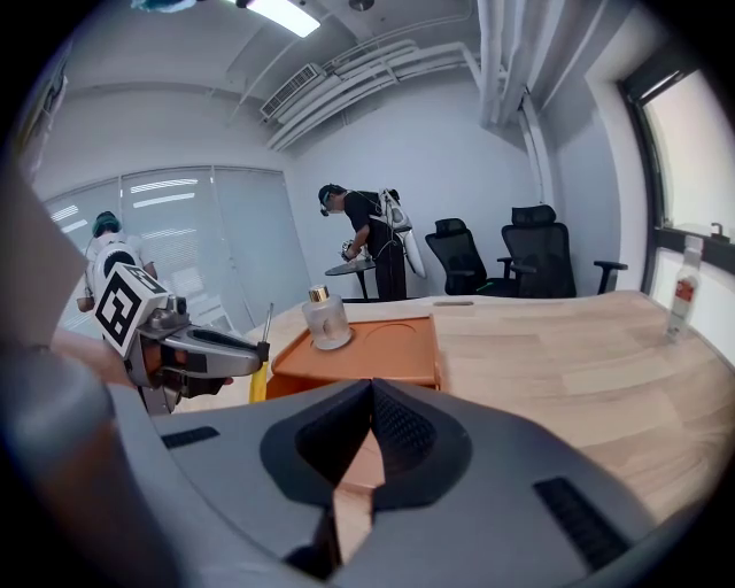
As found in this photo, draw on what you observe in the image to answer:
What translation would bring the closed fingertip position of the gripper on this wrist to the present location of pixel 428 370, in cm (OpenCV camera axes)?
(7.4, 3.6, 7.7)

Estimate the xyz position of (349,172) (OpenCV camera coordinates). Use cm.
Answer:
(-27.4, -157.0, 198.7)

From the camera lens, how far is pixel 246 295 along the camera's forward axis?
1.87 meters

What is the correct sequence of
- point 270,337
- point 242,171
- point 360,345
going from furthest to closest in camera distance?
point 242,171 > point 270,337 > point 360,345

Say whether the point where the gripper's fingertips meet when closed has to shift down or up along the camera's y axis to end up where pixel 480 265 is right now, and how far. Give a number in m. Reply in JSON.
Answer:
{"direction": "up", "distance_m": 0.308}

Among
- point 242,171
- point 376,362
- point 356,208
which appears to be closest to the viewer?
point 376,362

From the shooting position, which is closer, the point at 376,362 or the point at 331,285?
the point at 376,362

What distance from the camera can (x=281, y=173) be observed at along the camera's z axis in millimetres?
2167

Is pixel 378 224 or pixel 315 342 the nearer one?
pixel 315 342

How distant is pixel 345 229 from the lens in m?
2.25

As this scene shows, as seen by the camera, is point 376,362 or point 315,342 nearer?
point 376,362

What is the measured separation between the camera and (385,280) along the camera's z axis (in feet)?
4.54

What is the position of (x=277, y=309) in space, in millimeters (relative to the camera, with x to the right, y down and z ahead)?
(-1299, 230, 2234)

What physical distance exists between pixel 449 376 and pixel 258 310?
2.36 m

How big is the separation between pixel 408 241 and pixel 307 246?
5.936ft

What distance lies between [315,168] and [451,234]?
83.16 inches

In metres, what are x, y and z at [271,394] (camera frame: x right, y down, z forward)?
(-0.148, 0.152, 0.217)

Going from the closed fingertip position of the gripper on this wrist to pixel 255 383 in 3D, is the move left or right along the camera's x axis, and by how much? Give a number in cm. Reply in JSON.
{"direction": "left", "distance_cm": 12.5}

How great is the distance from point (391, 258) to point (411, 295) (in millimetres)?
1028

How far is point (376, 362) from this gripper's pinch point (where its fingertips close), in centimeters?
12.0

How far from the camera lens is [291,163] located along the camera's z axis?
2.24 meters

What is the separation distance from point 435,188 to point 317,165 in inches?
66.68

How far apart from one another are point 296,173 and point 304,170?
170 millimetres

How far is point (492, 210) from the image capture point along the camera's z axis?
1.49 metres

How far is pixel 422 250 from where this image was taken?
1990 millimetres

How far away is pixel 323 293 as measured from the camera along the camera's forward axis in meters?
0.27

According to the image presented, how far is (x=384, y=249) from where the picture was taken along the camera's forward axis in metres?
1.32
